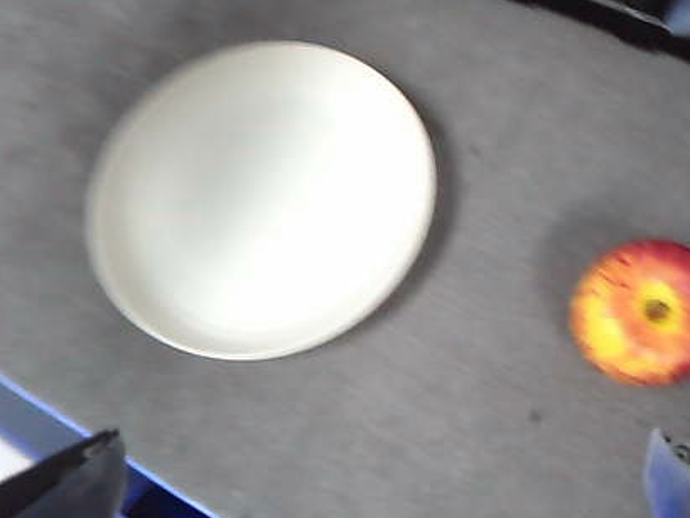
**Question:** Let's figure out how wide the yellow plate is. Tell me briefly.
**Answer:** About 8.3 inches across.

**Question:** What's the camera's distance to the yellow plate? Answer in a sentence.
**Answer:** I'd estimate 18.2 inches.

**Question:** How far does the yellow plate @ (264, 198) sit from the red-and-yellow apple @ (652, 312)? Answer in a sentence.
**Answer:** It's about 9.4 inches.

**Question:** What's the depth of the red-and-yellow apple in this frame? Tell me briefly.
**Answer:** Estimated at 13.8 inches.

